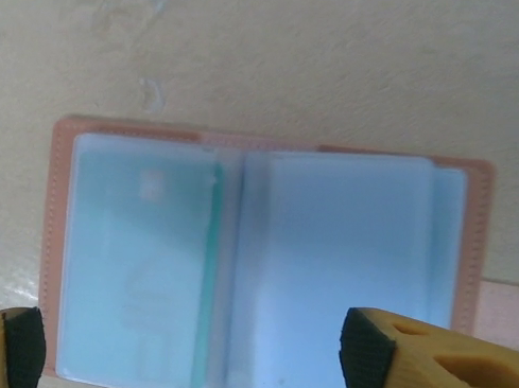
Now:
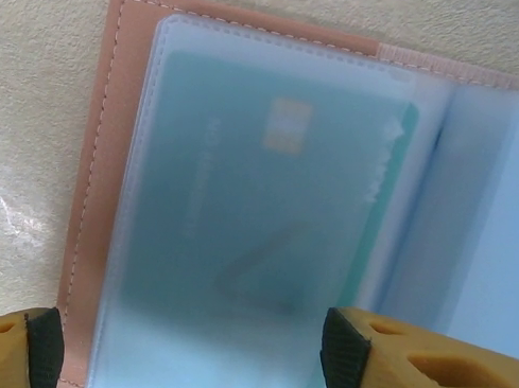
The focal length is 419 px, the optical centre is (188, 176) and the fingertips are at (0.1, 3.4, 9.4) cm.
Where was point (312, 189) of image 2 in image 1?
[171, 222]
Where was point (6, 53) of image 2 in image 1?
[4, 163]
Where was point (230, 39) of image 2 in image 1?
[114, 141]
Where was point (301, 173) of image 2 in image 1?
[164, 213]
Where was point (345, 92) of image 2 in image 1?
[178, 162]
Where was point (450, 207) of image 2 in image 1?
[256, 223]
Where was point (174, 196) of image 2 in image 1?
[93, 236]
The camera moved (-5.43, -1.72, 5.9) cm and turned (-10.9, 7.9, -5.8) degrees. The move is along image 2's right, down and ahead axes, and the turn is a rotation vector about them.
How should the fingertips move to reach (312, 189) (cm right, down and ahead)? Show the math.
Match in image 1: (171, 222)
Lens distortion: small
Corrected for the turn = (171, 222) rotated by (10.9, -7.9, 5.8) degrees = (112, 137)
Shift in x = 112 − 312 = -200 px
Pixels from centre = 112 − 188 = -76 px
Depth = (focal length × move right − pixels from centre × move ahead) / shift = (419 × (-5.43) − (-76) × 5.9) / (-200) = (-2275.17 − (-448.4)) / (-200) = -1826.77 / (-200) = 9.1 cm
Right of the camera = (x − centre x) × depth / focal length = (312 − 188) × 9.1 / 419 = 2.7 cm
Down from the camera = (y − centre y) × depth / focal length = (189 − 176) × 9.1 / 419 = 0.3 cm
From the fingertips = (right, down, depth) − fingertips = (2.7, 0.3, 9.1) − (0.1, 3.4, 9.4) = (2.6, -3.1, -0.3) cm
Is that point where the fingertips would close? no
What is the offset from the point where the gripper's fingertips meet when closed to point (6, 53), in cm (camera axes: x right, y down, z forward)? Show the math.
Match in image 1: (4, 163)
Lens distortion: small
Corrected for the turn = (4, 163) rotated by (10.9, -7.9, 5.8) degrees = (-70, 54)
Shift in x = -70 − 6 = -76 px
Pixels from centre = -70 − 188 = -258 px
Depth = (focal length × move right − pixels from centre × move ahead) / shift = (419 × (-5.43) − (-258) × 5.9) / (-76) = (-2275.17 − (-1522.2)) / (-76) = -752.97 / (-76) = 9.9 cm
Right of the camera = (x − centre x) × depth / focal length = (6 − 188) × 9.9 / 419 = -4.3 cm
Down from the camera = (y − centre y) × depth / focal length = (53 − 176) × 9.9 / 419 = -2.9 cm
From the fingertips = (right, down, depth) − fingertips = (-4.3, -2.9, 9.9) − (0.1, 3.4, 9.4) = (-4.4, -6.3, 0.5) cm
Is that point where the fingertips would close? no
